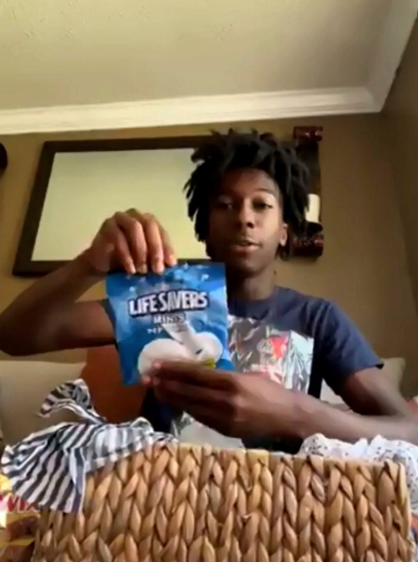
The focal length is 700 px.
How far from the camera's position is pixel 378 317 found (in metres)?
1.63

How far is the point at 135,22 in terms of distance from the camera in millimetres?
1604

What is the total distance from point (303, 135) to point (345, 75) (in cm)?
19

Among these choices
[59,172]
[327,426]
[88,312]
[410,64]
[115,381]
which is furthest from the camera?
[59,172]

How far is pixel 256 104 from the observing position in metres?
1.88

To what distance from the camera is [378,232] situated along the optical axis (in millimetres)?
1727

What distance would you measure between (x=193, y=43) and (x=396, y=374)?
2.99 ft

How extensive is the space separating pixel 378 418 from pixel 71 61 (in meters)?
1.24

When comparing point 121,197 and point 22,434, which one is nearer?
point 22,434

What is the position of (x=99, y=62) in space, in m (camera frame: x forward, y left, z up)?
(1.74, 0.27, 0.55)

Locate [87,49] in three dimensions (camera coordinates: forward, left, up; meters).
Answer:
(1.69, 0.30, 0.56)

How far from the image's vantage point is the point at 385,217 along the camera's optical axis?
5.71ft

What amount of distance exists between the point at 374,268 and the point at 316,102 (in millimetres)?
495

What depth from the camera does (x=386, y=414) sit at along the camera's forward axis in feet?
3.19

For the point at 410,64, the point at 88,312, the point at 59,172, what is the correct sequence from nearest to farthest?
1. the point at 88,312
2. the point at 410,64
3. the point at 59,172

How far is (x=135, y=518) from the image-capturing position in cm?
62

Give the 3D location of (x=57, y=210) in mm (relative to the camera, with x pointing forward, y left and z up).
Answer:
(1847, 401, 188)

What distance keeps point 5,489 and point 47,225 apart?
116 centimetres

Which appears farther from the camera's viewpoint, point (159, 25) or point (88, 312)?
point (159, 25)

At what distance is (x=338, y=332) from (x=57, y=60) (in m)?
1.08

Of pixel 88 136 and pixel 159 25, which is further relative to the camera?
pixel 88 136

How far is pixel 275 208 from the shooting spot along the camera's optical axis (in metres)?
1.14

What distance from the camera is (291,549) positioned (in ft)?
1.96
